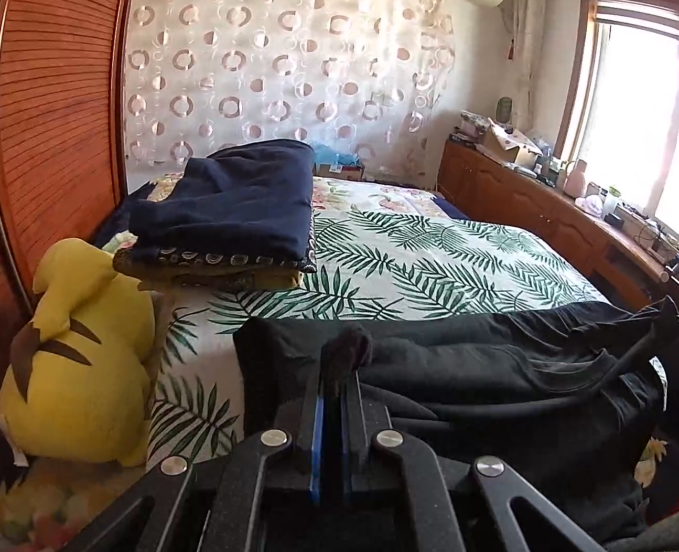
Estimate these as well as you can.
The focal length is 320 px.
**Question:** Could you work out the distance between the bed near 419,269 and the black garment near 472,363? Reply in plain English.
**Answer:** The bed near 419,269 and the black garment near 472,363 sit about 9.7 in from each other.

**Question:** Compute the depth of the surface at 106,158 in camera coordinates. Reply in plain English.
**Answer:** Seen from the camera, the surface at 106,158 lies at a depth of 35.1 in.

**Question:** What's the camera's distance to the black garment near 472,363? Reply in plain English.
**Answer:** In this image, the depth of the black garment near 472,363 is roughly 7.2 in.

**Question:** What's the depth to the bed near 419,269? Reply in plain English.
**Answer:** From where the picture was taken, the bed near 419,269 is about 16.5 in away.

**Question:** What's the distance to the surface at 86,412 from the camera position? Reply in plain English.
**Answer:** From where the picture was taken, the surface at 86,412 is about 10.6 in away.

**Question:** distance from camera to the cardboard box near 512,154? Reply in plain English.
**Answer:** The cardboard box near 512,154 sits 67.2 in from the camera.

